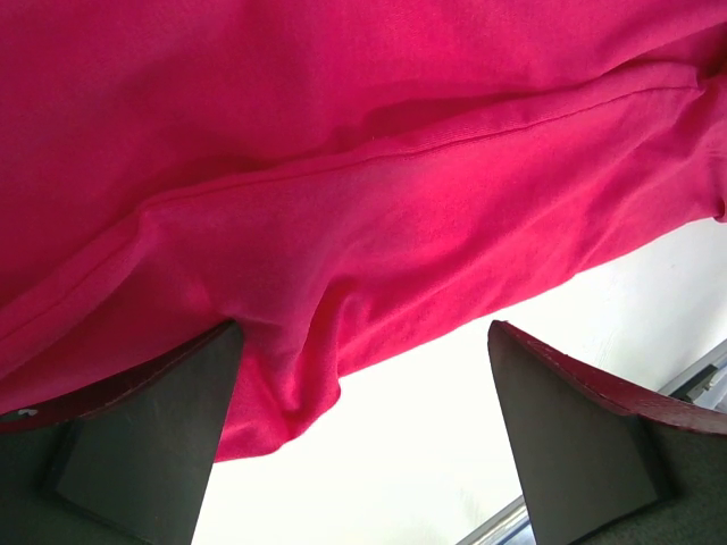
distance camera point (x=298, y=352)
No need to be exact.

It's about 15cm away.

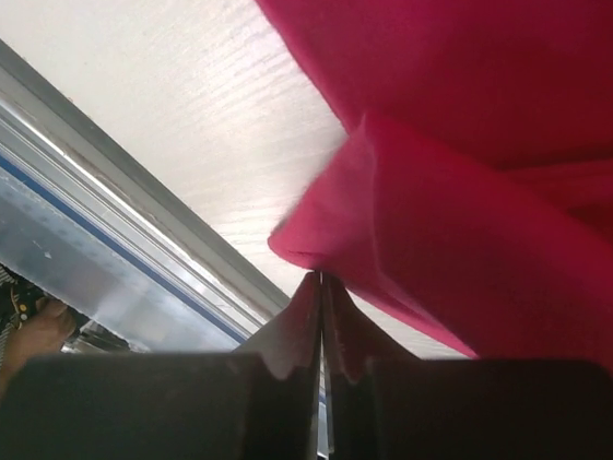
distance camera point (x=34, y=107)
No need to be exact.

It's about 15cm away.

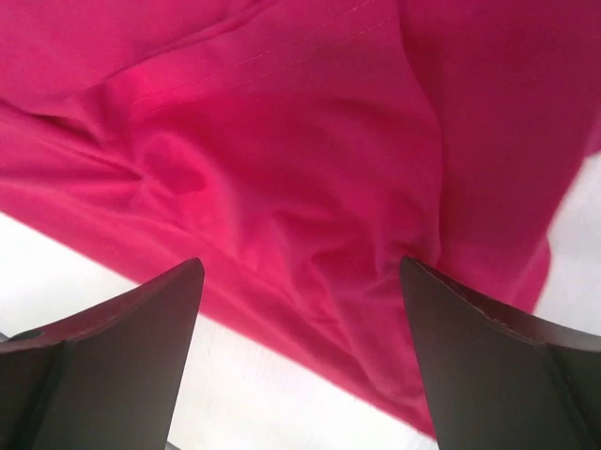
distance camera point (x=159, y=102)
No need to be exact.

It's about 18cm away.

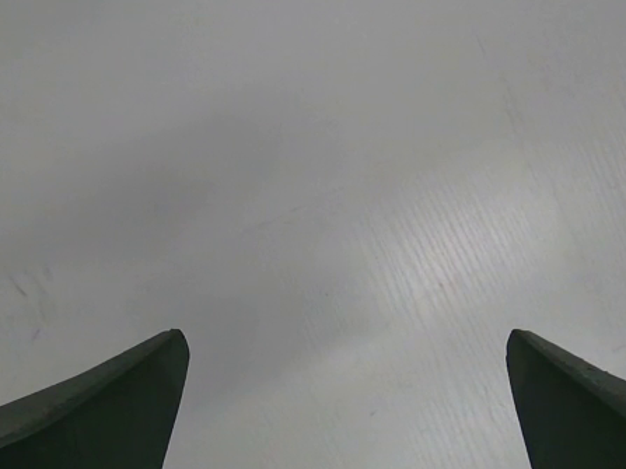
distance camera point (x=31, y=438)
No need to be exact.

It's about 8cm away.

